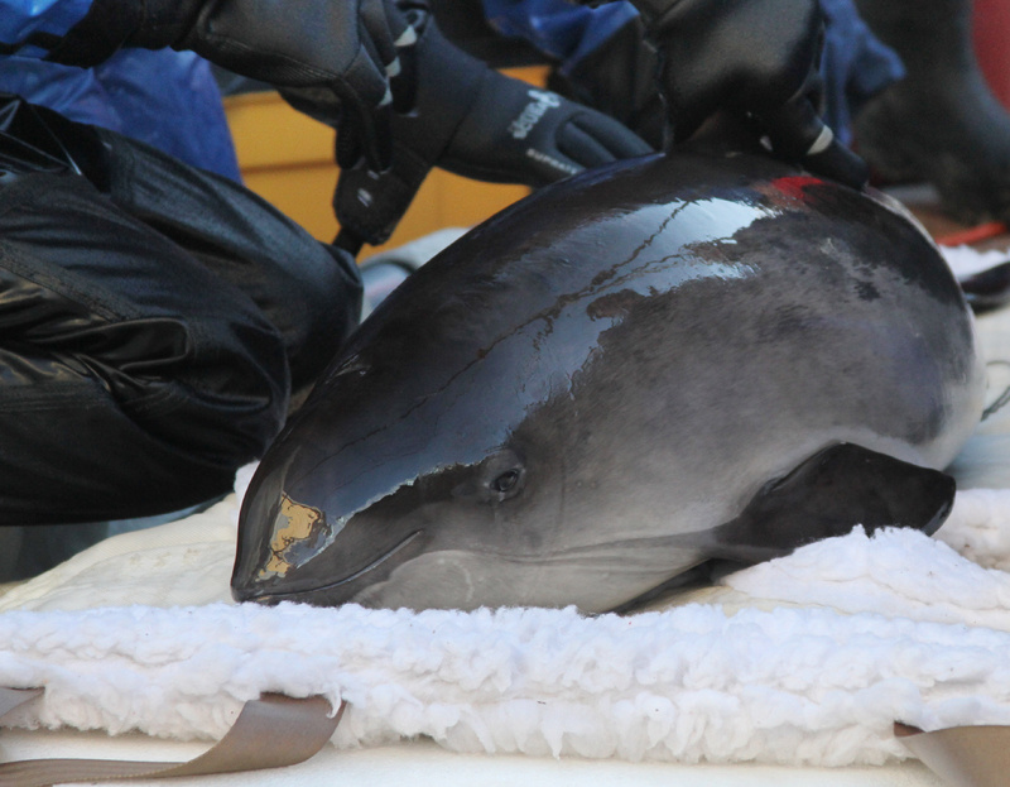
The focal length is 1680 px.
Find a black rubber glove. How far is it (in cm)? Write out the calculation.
Pixel: (505, 123)
Opposite edges: (419, 92), (647, 153)
Span in the image = √((647 - 419)² + (153 - 92)²) = 236 px
Physical span ≈ 18.0 cm
Distance = focal length · physical span / span in the image = 1680 · 18.0 / 236 = 128.1 cm
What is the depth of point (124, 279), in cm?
89.1
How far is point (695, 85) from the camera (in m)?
0.850
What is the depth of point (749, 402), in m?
0.757
